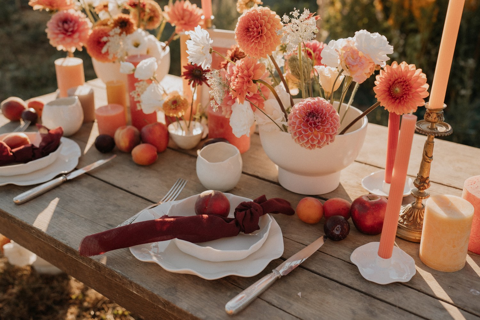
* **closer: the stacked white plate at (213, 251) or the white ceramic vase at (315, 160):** The stacked white plate.
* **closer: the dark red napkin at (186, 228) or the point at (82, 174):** The dark red napkin at (186, 228).
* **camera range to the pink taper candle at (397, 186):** 922 millimeters.
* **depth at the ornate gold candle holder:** 1050 millimeters.
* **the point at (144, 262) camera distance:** 1008 millimeters.
